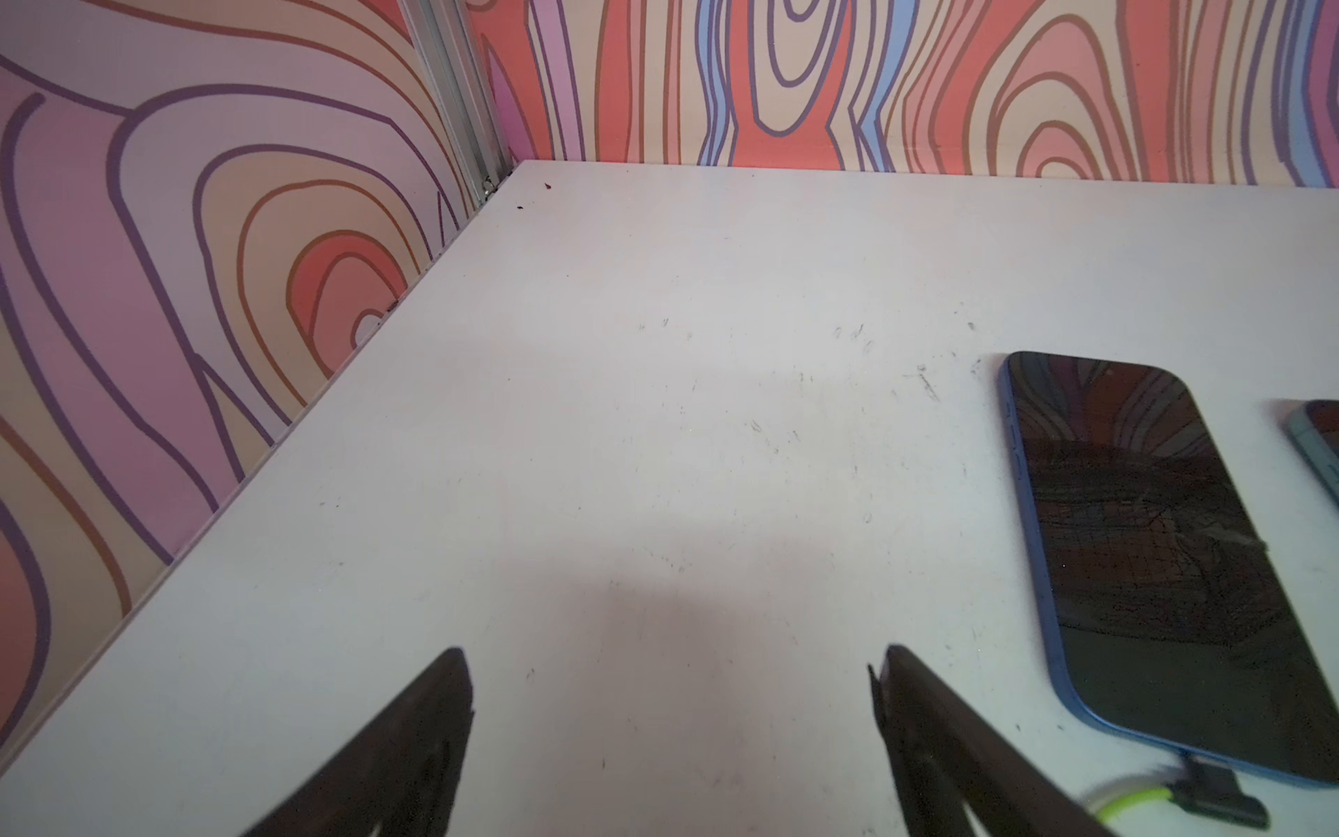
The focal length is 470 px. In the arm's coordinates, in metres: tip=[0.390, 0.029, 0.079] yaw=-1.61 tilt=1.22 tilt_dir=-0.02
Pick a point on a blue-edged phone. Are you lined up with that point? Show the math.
Blue-edged phone: at (1160, 551)
Where the gripper would land if it went straight down: (679, 745)
Offset right in the image ≈ 0.169 m
Offset up in the image ≈ 0.051 m
Image right, in the arm's axes = (cos(yaw), sin(yaw)) = (cos(-1.61), sin(-1.61)) = (-0.039, -0.999)
Image up, in the arm's axes = (-sin(yaw), cos(yaw)) = (0.999, -0.039)
Move = offset right × image right + offset up × image up = 0.169 × (-0.039, -0.999) + 0.051 × (0.999, -0.039) = (0.044, -0.171) m
Target = tip + move = (0.390, 0.029) + (0.044, -0.171) = (0.434, -0.142) m
Length of the move = √(0.044² + (-0.171)²) = 0.177 m
Lined up (within 0.02 m)? 0.177 ≥ 0.02, so no
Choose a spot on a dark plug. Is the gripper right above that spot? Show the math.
Dark plug: at (1218, 789)
Where the gripper would land if it went straight down: (679, 745)
Offset right in the image ≈ 0.147 m
Offset up in the image ≈ -0.012 m
Image right, in the arm's axes = (cos(yaw), sin(yaw)) = (cos(-1.61), sin(-1.61)) = (-0.039, -0.999)
Image up, in the arm's axes = (-sin(yaw), cos(yaw)) = (0.999, -0.039)
Move = offset right × image right + offset up × image up = 0.147 × (-0.039, -0.999) + (-0.012) × (0.999, -0.039) = (-0.018, -0.146) m
Target = tip + move = (0.390, 0.029) + (-0.018, -0.146) = (0.372, -0.117) m
Length of the move = √((-0.018)² + (-0.146)²) = 0.147 m
Lined up (within 0.02 m)? 0.147 ≥ 0.02, so no
